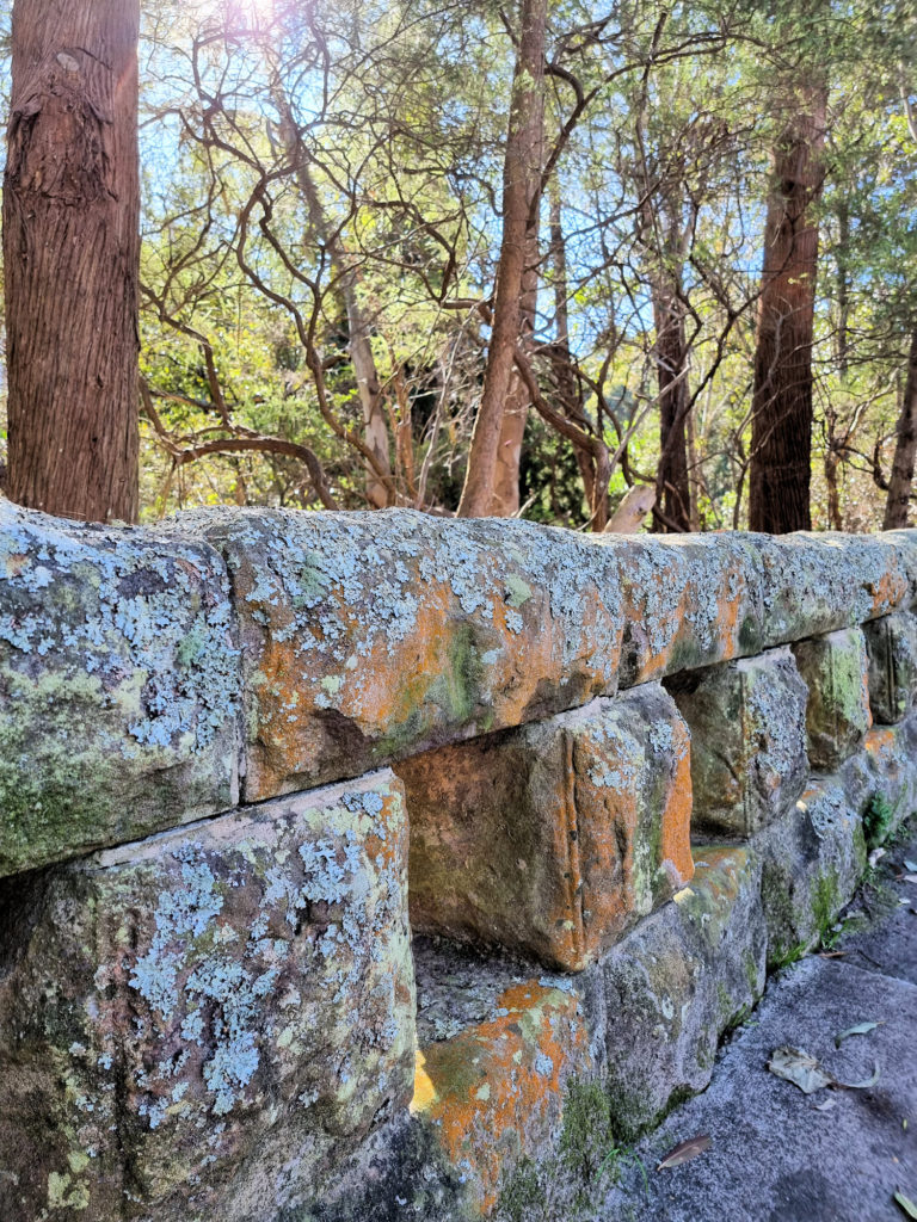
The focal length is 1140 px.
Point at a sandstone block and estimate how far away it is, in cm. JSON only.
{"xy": [406, 631], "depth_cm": 177.0}
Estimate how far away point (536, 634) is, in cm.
203.0
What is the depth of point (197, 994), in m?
1.528
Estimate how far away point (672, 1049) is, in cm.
240.3
